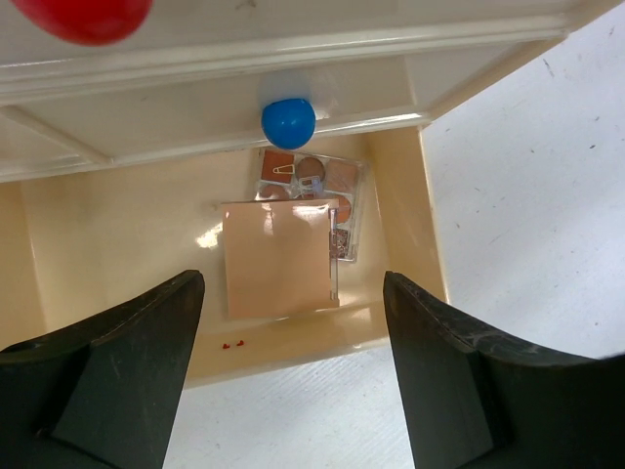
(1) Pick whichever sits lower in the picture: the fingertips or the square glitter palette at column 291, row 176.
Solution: the fingertips
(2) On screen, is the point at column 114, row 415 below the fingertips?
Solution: yes
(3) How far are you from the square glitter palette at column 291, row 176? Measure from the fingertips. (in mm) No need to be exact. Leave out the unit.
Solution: 111
